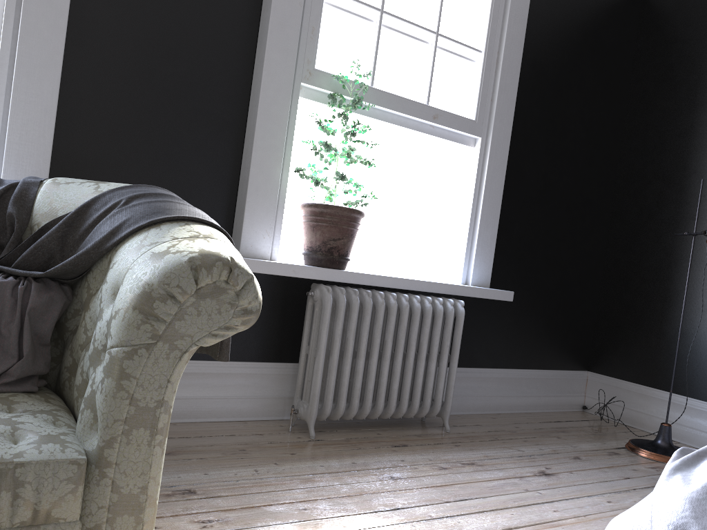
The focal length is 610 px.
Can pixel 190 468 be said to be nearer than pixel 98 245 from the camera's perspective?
No

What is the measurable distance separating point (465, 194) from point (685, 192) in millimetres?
1752

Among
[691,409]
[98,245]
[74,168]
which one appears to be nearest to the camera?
[98,245]

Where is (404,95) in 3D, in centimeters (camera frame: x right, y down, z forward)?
(31, -111, 375)

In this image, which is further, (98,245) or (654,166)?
(654,166)

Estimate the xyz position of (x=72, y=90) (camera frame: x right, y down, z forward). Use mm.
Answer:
(-1309, -870, 2856)

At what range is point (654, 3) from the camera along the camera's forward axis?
492 cm

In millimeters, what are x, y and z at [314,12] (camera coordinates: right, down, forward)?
(-214, -1452, 3351)

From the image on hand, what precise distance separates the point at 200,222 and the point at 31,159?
4.18ft

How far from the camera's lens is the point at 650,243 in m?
4.74

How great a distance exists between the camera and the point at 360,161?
3.33 metres

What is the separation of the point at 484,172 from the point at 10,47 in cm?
280

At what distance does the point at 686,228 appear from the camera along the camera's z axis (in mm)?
4518

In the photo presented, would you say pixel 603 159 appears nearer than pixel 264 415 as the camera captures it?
No

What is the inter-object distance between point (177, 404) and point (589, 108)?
3.76 meters

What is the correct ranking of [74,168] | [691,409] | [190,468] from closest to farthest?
[190,468] < [74,168] < [691,409]

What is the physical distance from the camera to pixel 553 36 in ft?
14.8

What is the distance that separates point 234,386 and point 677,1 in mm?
4420

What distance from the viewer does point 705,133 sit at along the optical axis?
447 cm

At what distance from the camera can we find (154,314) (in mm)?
1500

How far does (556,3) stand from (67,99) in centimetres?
347

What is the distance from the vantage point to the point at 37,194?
2151 mm

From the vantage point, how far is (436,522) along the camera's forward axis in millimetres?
2391
